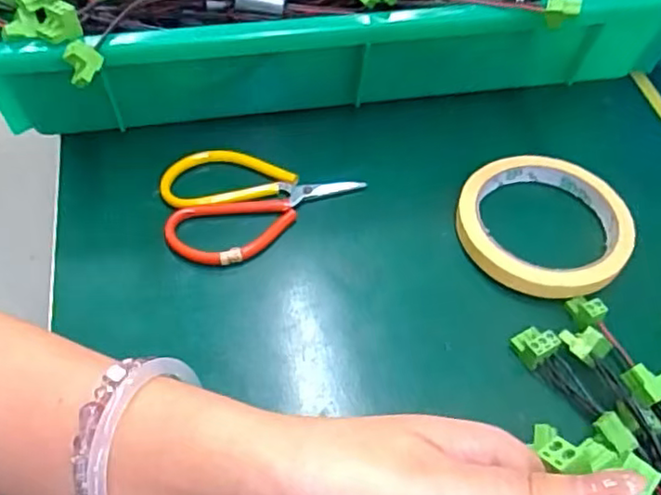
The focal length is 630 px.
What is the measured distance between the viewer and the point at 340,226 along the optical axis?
363 mm

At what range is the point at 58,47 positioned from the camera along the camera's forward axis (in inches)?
12.73

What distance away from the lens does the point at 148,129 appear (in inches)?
15.54

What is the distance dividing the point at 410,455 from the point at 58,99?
29.5 cm

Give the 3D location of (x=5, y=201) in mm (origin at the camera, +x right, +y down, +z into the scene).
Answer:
(-781, -110, 1498)

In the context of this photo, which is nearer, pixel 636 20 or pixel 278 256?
pixel 278 256

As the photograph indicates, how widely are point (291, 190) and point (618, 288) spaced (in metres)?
0.21

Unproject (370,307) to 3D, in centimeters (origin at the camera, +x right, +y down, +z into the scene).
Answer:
(2.1, 3.2, 33.4)

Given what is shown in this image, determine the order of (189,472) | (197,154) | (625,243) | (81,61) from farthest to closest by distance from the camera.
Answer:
1. (197,154)
2. (625,243)
3. (81,61)
4. (189,472)

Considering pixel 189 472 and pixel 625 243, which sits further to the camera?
pixel 625 243

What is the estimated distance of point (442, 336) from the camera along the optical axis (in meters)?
0.33

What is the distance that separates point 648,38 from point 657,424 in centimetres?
25.4

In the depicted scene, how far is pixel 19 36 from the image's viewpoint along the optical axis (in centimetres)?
32.1

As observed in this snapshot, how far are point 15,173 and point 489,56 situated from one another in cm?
139.4

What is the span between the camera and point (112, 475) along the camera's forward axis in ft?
0.69

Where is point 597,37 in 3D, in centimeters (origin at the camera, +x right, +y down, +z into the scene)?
(16.5, -13.0, 39.3)

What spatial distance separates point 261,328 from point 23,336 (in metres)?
0.11

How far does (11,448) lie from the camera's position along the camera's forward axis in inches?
9.11

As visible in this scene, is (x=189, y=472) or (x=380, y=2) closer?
(x=189, y=472)

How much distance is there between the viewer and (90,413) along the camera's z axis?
213 millimetres

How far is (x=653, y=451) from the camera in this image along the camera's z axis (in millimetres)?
287

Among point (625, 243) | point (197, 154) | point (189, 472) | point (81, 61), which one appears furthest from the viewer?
point (197, 154)

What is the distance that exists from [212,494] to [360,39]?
0.26m
